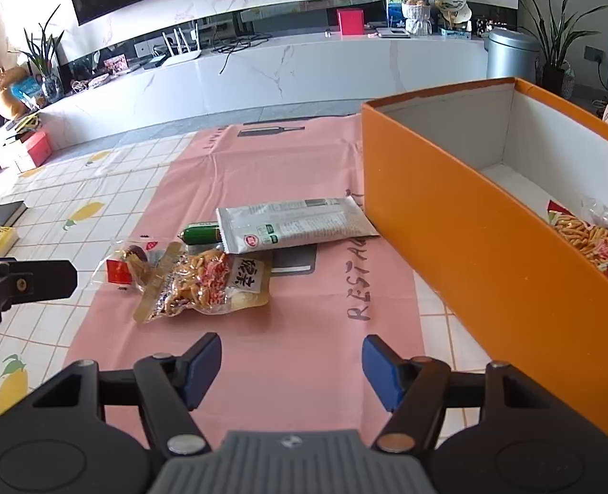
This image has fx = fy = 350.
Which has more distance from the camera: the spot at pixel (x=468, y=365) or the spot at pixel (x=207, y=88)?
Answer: spot at pixel (x=207, y=88)
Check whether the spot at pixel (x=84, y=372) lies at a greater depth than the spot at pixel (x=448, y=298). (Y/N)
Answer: N
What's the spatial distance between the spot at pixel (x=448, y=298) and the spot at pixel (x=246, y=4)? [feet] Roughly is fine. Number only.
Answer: 6
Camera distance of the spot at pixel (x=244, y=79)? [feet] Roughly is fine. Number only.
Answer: 5
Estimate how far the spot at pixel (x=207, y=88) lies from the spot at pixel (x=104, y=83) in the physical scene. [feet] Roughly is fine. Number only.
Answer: 2
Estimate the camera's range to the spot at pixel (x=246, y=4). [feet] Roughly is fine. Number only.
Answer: 5
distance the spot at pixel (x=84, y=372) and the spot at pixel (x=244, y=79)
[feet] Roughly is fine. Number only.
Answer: 6
